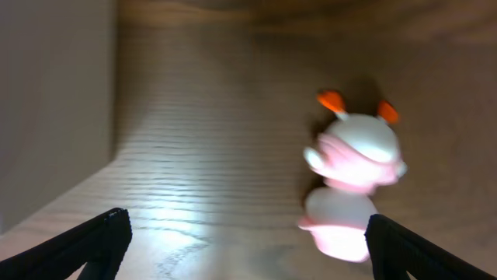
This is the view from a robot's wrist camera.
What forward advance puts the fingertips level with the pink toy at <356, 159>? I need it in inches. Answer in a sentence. The axial distance from the jaws to the pink toy at <356, 159> is 2.9 inches.
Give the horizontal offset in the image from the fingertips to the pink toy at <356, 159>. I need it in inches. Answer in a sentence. Taken left-right from the claw, the pink toy at <356, 159> is located 2.8 inches to the right.
